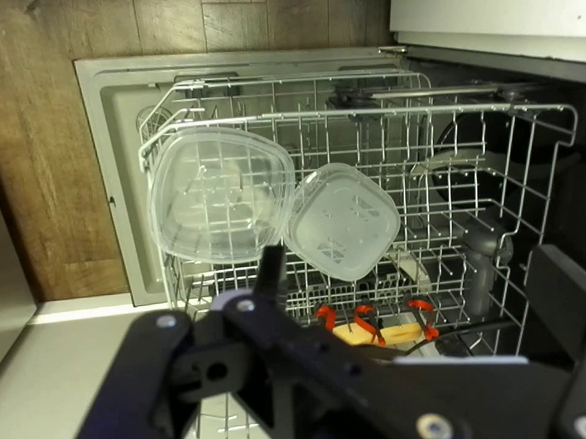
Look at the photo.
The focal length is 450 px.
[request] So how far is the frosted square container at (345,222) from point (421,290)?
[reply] Looks like 0.299 m.
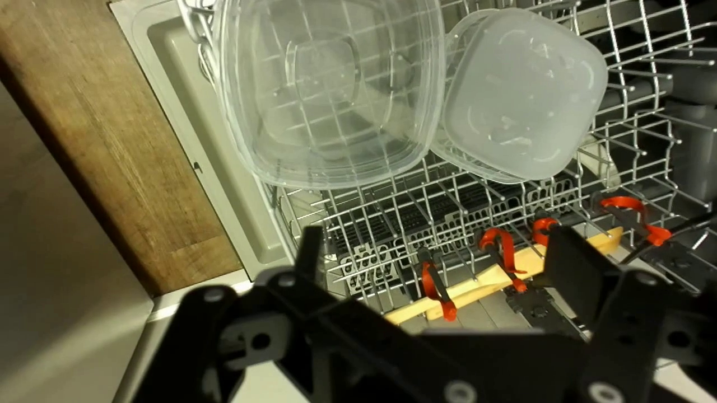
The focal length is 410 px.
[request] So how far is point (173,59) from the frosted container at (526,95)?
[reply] Looks like 0.605 m.
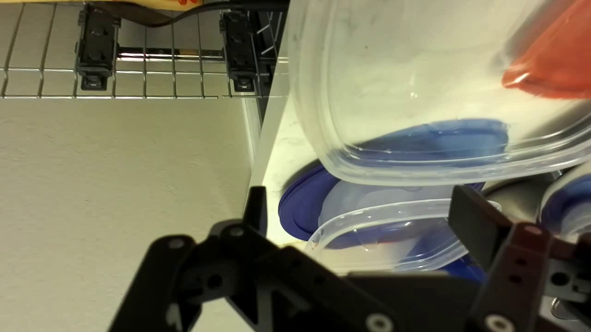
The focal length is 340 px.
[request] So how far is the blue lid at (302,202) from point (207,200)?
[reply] Looks like 0.290 m.
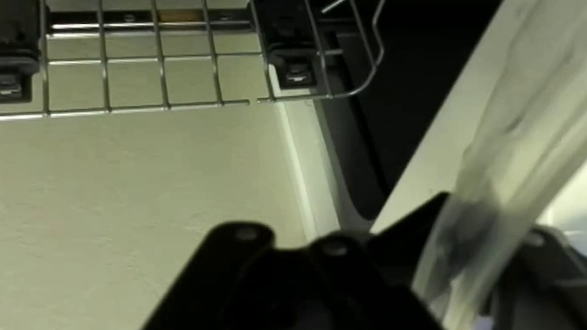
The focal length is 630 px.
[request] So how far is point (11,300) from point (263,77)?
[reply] Looks like 0.270 m.
